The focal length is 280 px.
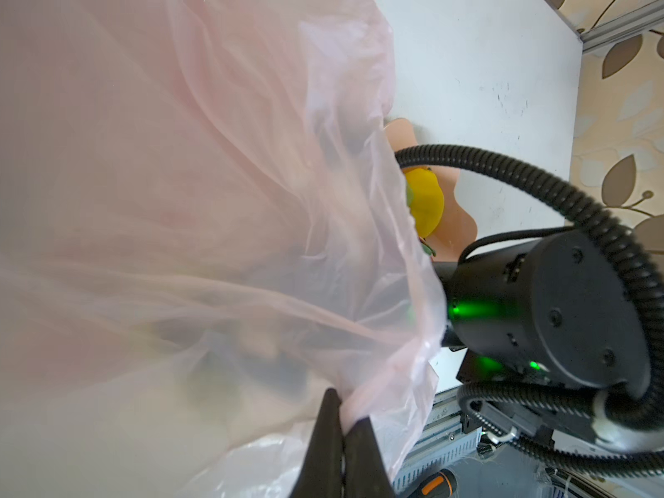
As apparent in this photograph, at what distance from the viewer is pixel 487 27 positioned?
18.06 inches

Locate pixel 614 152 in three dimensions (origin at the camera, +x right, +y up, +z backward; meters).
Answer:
(0.674, 0.216, -0.631)

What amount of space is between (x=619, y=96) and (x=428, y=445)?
2.763 feet

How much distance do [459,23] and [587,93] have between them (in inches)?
20.11

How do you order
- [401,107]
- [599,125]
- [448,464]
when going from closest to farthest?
[401,107] < [448,464] < [599,125]

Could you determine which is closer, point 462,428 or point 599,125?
point 462,428

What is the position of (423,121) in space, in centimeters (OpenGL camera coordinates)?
(13.7, 17.7, -40.7)

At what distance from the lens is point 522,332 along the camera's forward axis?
116mm

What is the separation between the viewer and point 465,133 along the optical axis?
45.4 cm

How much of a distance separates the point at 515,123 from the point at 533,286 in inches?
21.59

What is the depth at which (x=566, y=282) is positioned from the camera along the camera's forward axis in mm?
114

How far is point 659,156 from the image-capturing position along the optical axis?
56.9 cm

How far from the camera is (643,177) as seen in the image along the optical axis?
58.9 cm

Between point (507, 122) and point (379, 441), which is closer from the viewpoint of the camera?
point (379, 441)

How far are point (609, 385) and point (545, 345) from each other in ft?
0.107

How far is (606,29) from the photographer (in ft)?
2.034

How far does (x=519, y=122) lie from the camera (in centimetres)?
53.0
